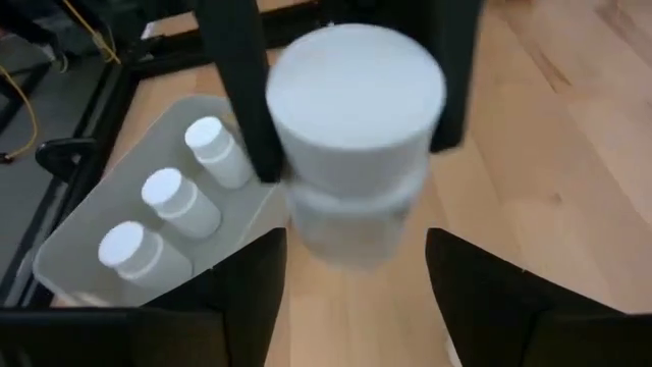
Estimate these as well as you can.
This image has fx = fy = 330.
(1) Please compute the straight-line distance between the shallow pale grey-blue plastic basket at pixel <76, 250> and the spot at pixel <585, 194>. Give it in mm.
Solution: Estimated: 410 millimetres.
(2) Please compute the straight-line distance between the spot at pixel <451, 113> and the spot at pixel <471, 214>. Give it in mm.
Solution: Estimated: 227 millimetres.
(3) Please compute the straight-line distance between the spot at pixel <435, 253> and the spot at pixel <250, 202>. Give it in mm.
Solution: Estimated: 256 millimetres.
